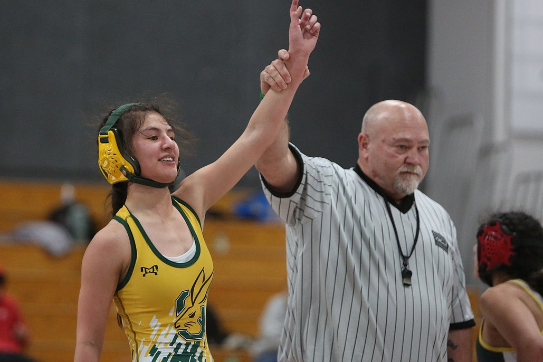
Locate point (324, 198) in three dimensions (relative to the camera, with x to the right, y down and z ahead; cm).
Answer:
(21, 7, 605)

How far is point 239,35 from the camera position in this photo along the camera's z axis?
21.3 m

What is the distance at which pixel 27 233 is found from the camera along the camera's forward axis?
54.2 feet

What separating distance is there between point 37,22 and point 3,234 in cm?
392

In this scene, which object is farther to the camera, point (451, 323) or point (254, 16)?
point (254, 16)

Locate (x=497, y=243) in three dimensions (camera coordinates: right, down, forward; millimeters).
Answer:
(930, 255, 6263)

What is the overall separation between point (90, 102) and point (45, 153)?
923 mm

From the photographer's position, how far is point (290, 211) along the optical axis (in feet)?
19.8

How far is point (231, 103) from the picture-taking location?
21368 millimetres

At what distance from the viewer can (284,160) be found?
5813mm

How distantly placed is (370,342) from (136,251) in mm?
1445

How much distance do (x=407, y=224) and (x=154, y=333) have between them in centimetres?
190

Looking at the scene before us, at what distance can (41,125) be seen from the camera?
20175 mm

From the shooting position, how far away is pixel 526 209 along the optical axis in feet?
56.9

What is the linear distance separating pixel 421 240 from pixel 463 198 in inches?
548

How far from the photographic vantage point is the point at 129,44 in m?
20.7

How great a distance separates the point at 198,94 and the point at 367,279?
15.4m

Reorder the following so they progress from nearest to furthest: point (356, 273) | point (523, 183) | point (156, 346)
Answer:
point (156, 346), point (356, 273), point (523, 183)

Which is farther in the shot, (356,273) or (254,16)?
(254,16)

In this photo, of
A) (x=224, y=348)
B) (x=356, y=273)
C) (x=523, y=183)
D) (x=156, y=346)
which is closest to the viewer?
(x=156, y=346)

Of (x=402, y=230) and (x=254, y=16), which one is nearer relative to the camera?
(x=402, y=230)

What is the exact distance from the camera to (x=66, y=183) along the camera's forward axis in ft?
65.1

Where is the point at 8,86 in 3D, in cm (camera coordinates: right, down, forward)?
(-346, -124, 1992)
